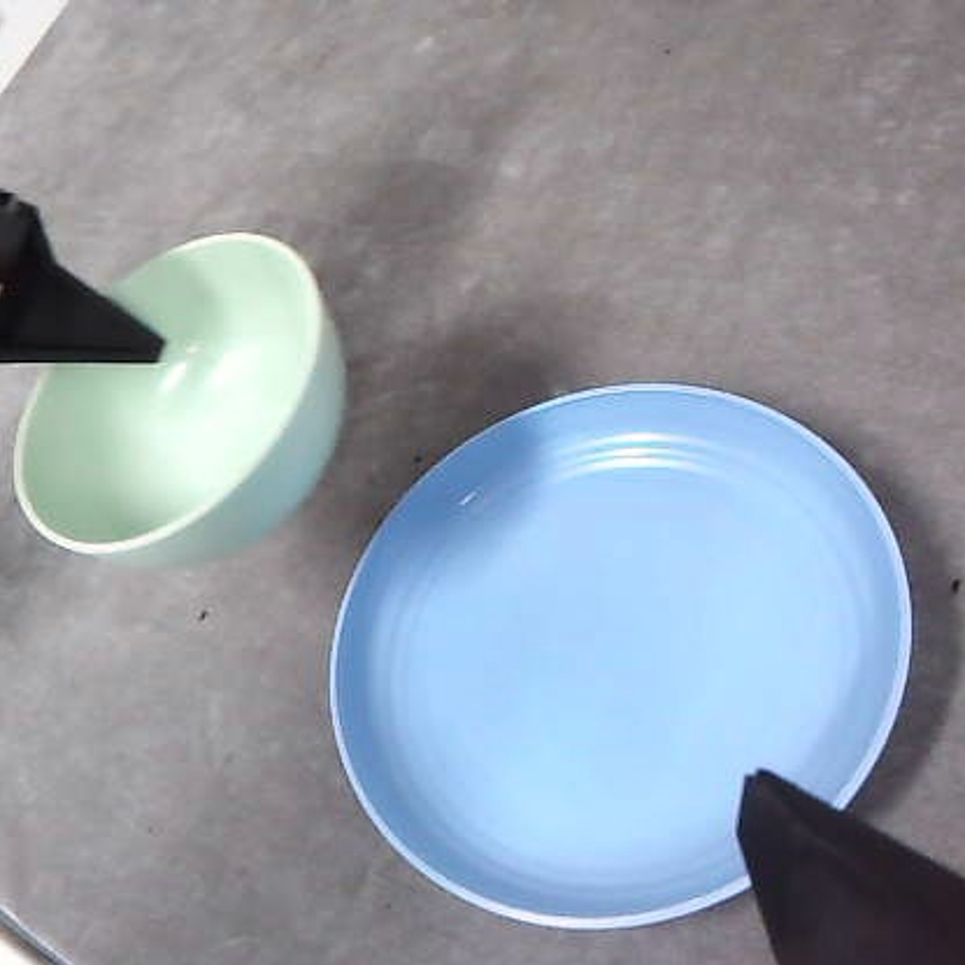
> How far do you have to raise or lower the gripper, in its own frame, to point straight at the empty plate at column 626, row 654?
It's 0.094 meters down.
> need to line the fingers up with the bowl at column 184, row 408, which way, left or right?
Left, I think.
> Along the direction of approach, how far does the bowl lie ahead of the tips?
0.327 meters forward.
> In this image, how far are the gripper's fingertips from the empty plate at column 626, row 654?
0.264 meters.
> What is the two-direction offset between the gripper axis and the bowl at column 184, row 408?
It's 0.071 meters left and 0.029 meters down.
